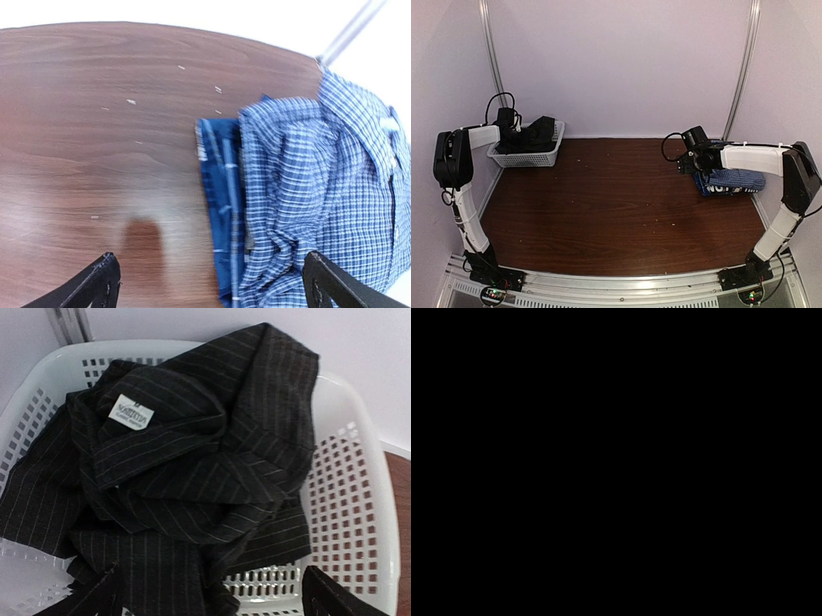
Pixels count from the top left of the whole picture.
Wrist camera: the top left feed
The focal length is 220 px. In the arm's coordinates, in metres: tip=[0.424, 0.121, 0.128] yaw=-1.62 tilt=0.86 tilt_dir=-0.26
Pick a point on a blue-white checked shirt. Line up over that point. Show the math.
Blue-white checked shirt: pixel (309, 179)
Spot straight below the gripper: (184, 256)
Error right in the picture ≈ 0.076 m
Error up in the picture ≈ 0.053 m
Picture right, in the arm's axes = (cos(yaw), sin(yaw)) = (cos(-1.62), sin(-1.62)) = (-0.049, -0.999)
Picture up, in the arm's axes = (-sin(yaw), cos(yaw)) = (0.999, -0.049)
Move = error right * picture right + error up * picture up = 0.076 * (-0.049, -0.999) + 0.053 * (0.999, -0.049) = (0.049, -0.079) m
New position = tip + move = (0.424, 0.121) + (0.049, -0.079) = (0.473, 0.042) m
Length of the move = sqrt(0.049^2 + (-0.079)^2) = 0.093 m
Lined up before the move (within 0.02 m)? 0.093 >= 0.02, so no
